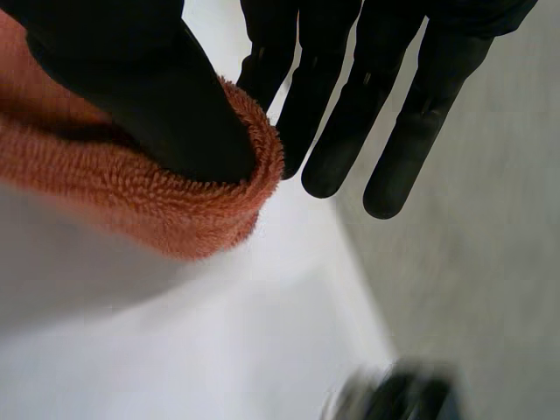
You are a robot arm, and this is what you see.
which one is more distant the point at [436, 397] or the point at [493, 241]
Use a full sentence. Ranking the point at [436, 397] and the point at [493, 241] by depth, the farther comes out as the point at [493, 241].
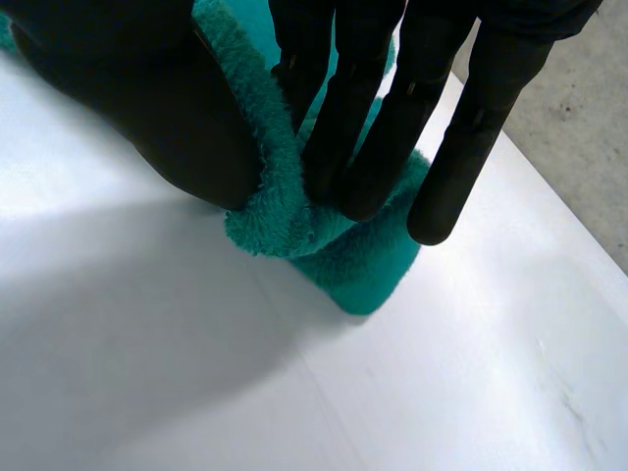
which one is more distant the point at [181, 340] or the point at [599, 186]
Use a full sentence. Ranking the point at [181, 340] and the point at [599, 186] by depth, the farther comes out as the point at [599, 186].
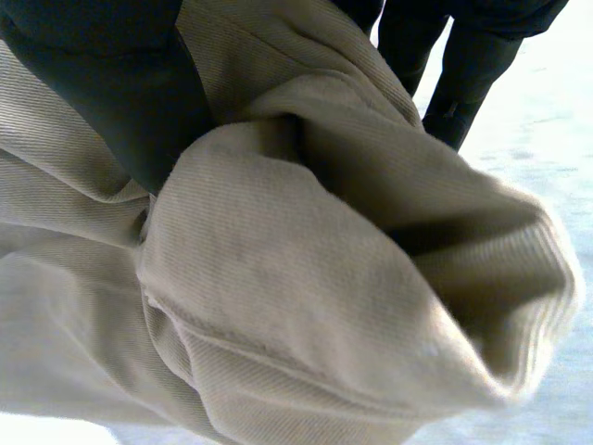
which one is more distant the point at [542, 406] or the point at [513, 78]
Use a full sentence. Ranking the point at [542, 406] and the point at [513, 78] by depth, the farther comes out as the point at [513, 78].
